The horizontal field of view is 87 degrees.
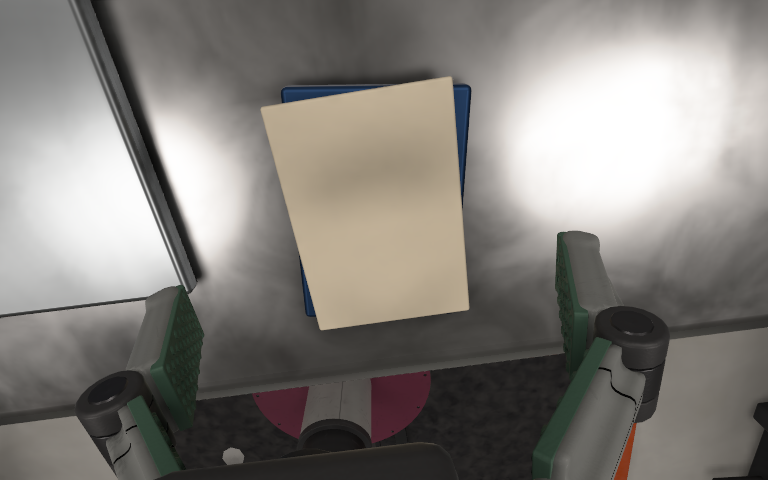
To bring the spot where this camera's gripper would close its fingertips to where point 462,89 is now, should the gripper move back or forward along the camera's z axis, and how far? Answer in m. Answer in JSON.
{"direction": "forward", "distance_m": 0.033}

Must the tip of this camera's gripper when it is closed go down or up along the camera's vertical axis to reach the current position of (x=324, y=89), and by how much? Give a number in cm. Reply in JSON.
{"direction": "up", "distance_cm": 8.7}

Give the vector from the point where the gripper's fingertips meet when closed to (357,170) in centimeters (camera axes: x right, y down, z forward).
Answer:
(-0.8, -5.2, 4.5)

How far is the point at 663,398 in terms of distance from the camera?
1.475 meters

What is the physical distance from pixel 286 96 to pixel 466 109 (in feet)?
0.278

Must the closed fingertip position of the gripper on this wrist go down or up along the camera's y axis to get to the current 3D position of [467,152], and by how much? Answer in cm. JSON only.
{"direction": "up", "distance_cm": 6.3}

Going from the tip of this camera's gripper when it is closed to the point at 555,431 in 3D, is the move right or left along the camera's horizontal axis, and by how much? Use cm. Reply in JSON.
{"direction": "right", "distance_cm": 3.7}

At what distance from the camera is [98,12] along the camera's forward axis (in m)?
0.184

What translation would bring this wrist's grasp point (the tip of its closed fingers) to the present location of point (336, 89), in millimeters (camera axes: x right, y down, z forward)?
(-17, -87, 32)

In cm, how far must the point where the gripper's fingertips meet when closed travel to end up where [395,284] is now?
7.5

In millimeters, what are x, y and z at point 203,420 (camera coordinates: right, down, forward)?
(-639, 639, 1448)

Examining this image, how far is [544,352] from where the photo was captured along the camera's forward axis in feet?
0.913

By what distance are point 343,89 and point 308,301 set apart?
119 millimetres

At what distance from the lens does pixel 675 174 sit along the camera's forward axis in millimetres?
223

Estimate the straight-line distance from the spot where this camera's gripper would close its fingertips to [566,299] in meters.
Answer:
0.070

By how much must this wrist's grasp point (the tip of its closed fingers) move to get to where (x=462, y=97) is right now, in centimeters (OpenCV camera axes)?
(4.1, -8.4, 3.4)

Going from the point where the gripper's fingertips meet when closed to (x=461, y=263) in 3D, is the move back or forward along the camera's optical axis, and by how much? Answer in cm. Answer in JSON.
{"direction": "forward", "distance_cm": 6.9}

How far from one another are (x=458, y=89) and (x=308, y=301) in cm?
14.0

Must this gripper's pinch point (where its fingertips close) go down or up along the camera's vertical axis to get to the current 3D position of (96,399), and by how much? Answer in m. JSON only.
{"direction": "down", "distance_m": 0.022}

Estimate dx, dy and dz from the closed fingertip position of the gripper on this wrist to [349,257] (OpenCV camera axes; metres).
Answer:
(-0.014, -0.008, 0.066)
